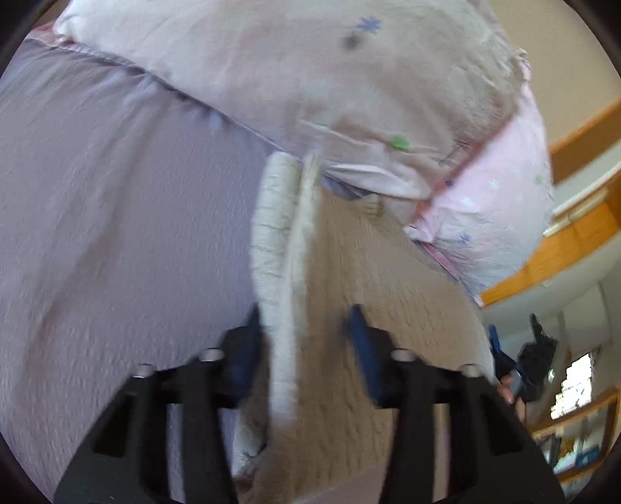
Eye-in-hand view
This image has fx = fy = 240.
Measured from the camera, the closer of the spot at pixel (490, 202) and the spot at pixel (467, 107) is the spot at pixel (467, 107).
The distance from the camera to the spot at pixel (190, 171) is 11.9 cm.
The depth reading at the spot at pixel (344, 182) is 23.1 cm.
